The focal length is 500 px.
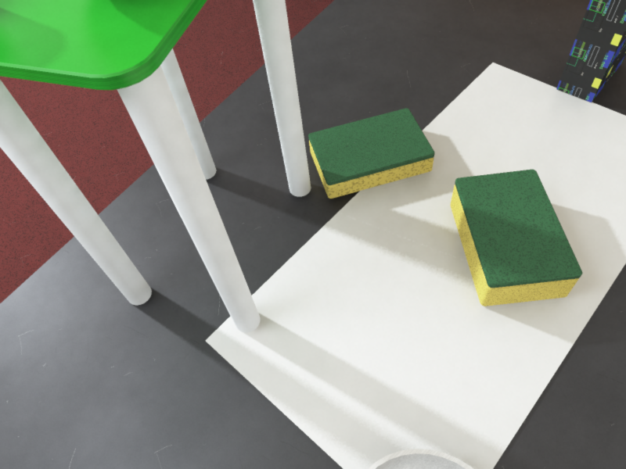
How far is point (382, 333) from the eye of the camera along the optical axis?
41.3 centimetres

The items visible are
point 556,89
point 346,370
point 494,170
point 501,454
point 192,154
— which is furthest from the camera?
point 556,89

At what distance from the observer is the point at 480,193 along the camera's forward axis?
1.438ft

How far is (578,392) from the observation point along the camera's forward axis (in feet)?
1.228

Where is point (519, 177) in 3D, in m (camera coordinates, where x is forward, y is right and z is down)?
(0.445, 0.182, -0.051)

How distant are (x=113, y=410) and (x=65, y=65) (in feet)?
0.938

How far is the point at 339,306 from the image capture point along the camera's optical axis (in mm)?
430

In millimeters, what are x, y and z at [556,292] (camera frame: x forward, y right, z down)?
(406, 197, 47)

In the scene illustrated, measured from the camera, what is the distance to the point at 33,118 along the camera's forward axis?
173.5 centimetres

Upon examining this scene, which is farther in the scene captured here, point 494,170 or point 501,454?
point 494,170

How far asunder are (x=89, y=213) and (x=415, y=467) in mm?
283

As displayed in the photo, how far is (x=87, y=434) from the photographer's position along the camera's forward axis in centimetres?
38.8

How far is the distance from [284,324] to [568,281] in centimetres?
22.9

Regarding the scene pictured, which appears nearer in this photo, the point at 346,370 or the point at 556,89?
the point at 346,370

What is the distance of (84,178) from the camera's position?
5.076 ft

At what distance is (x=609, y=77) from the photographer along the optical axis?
1.816ft

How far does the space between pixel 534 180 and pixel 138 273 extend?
0.352m

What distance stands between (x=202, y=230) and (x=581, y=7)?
608 mm

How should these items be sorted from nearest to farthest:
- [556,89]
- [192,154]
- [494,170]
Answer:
[192,154] → [494,170] → [556,89]

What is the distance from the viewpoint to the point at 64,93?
1801 mm

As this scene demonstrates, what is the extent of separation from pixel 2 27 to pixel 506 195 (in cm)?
37.6

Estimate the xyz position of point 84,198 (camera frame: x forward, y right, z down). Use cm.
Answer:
(34.6, -15.7, -2.4)
